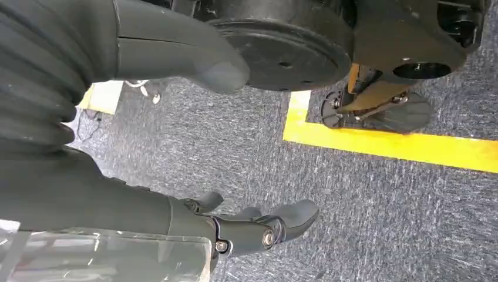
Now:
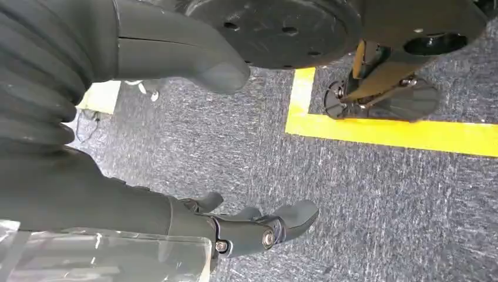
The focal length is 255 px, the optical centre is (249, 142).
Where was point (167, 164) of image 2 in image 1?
[167, 166]
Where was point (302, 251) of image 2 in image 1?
[296, 256]
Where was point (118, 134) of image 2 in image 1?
[119, 134]
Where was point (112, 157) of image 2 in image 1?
[112, 157]
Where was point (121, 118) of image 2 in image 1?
[122, 119]
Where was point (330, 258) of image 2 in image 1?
[323, 263]
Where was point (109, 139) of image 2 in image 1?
[110, 139]
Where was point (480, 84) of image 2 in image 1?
[470, 100]
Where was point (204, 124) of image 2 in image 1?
[203, 128]
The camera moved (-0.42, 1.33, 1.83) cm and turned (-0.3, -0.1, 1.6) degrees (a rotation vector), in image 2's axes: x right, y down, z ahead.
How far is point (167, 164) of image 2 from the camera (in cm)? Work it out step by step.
Match in image 1: (167, 166)
Lens distortion: small
With the camera's turn undone = (167, 166) rotated by (0.3, 0.1, -1.6) degrees = (168, 167)
Shift in y = 167 - 164 = 3 px, too small to triangulate
Estimated depth ~ 107.0 cm
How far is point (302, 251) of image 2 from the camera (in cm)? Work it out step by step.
Match in image 1: (296, 256)
Lens distortion: small
With the camera's turn undone = (296, 256) rotated by (0.3, 0.1, -1.6) degrees = (299, 253)
Shift in x = 299 - 302 = -3 px, too small to triangulate
Estimated depth ~ 67.5 cm
